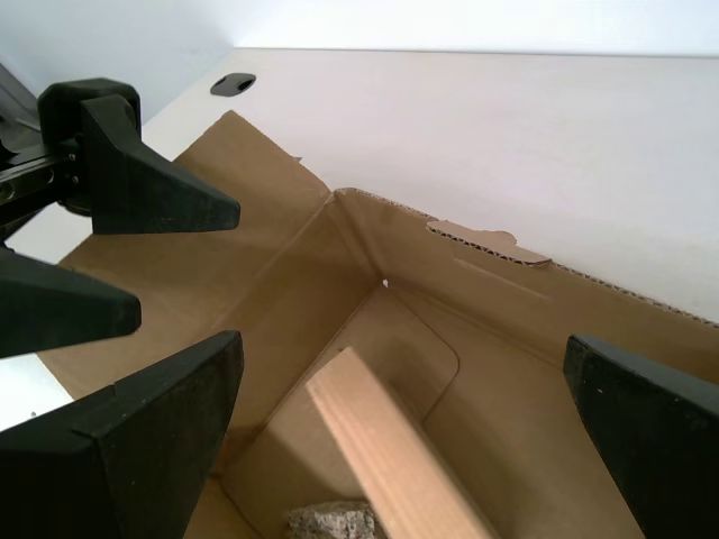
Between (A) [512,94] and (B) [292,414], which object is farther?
(A) [512,94]

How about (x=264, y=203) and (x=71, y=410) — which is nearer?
(x=71, y=410)

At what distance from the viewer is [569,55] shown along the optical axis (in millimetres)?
478

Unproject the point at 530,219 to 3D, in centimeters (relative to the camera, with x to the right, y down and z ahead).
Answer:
(13.3, -4.2, 35.6)

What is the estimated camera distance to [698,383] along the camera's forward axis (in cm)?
7.8

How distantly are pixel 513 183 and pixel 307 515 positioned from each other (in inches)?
12.02

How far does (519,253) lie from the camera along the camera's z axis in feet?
0.650

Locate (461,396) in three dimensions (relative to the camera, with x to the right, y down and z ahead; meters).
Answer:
(0.059, 0.080, 0.278)

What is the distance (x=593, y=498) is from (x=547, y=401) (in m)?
0.054

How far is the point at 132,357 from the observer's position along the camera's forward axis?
226 millimetres

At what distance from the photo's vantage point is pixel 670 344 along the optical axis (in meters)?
0.185

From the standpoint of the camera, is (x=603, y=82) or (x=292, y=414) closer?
(x=292, y=414)

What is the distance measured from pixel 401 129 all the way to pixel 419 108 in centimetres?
4.1

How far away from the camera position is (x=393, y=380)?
0.299 meters

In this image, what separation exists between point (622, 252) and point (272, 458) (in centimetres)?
28.4

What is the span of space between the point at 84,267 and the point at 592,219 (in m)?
0.336

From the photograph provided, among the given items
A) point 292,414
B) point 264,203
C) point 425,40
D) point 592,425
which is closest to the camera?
point 592,425

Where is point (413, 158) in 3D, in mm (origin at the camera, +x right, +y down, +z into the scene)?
(47, -116, 452)

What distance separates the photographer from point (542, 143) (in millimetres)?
405

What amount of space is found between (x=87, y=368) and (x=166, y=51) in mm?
1029

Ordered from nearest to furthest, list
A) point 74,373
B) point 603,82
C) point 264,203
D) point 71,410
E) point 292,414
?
1. point 71,410
2. point 74,373
3. point 264,203
4. point 292,414
5. point 603,82

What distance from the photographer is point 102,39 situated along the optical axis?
116.9cm

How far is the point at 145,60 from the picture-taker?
1.106 meters
